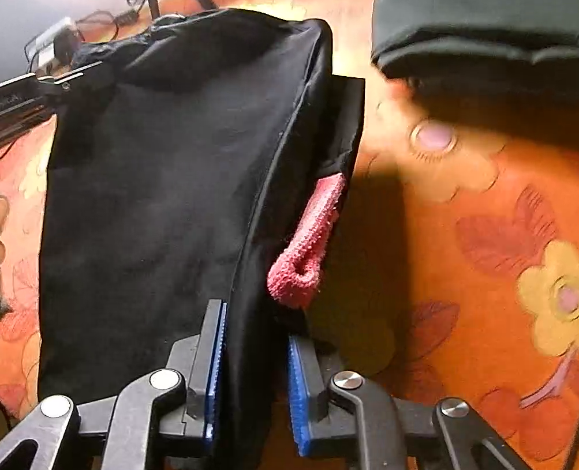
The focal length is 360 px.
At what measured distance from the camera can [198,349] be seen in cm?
8.6

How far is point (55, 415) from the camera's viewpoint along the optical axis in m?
0.055

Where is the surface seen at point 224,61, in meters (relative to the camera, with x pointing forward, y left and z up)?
(0.167, 0.032, 0.090)

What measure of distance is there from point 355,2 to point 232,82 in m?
0.265

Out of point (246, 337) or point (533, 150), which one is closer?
point (246, 337)

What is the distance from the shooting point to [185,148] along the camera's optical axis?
0.157 m

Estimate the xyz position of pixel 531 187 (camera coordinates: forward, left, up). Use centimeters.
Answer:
(18.2, -15.1, 2.7)

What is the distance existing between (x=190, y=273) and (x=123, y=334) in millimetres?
42

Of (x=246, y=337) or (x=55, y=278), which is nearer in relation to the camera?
(x=246, y=337)

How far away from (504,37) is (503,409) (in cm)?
21.3

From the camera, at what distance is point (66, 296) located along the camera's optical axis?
14.6 cm

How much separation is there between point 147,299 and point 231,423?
67 mm

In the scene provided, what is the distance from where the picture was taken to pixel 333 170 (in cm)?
12.5

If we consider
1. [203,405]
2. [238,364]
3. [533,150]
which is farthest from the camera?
[533,150]

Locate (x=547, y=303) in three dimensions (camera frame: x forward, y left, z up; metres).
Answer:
(0.151, -0.139, -0.037)

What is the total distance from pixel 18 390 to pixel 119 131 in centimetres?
23.5

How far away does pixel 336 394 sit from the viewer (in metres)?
0.074

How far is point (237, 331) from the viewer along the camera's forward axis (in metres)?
0.099

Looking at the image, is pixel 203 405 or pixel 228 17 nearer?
pixel 203 405

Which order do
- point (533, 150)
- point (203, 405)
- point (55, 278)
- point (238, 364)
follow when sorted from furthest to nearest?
point (533, 150) > point (55, 278) > point (238, 364) > point (203, 405)

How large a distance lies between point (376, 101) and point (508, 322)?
178mm

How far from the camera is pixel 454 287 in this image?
0.174m

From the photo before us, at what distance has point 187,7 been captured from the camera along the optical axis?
44.7 centimetres
